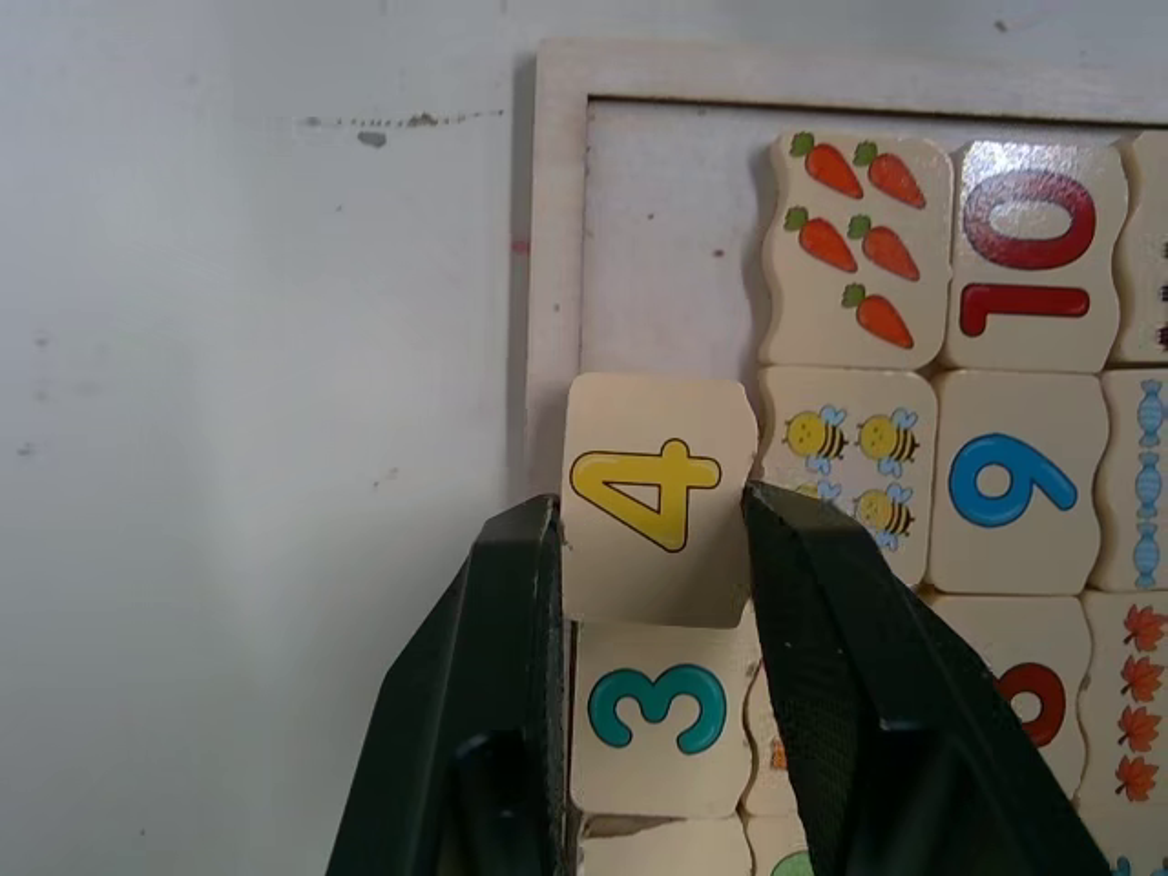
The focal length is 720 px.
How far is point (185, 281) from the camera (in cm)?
10.9
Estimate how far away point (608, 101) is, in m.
0.111
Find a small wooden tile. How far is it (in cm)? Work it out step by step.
Position in the image: (1041, 208)
Endpoints: (1028, 368), (1045, 146)
Apparent span = sqrt((1045 - 1028)^2 + (368 - 146)^2) = 223 px
Actual span: about 3.4 cm
Distance = focal length * actual span / apparent span = 720 * 3.4 / 223 = 11.0 cm
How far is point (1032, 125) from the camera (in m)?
0.113
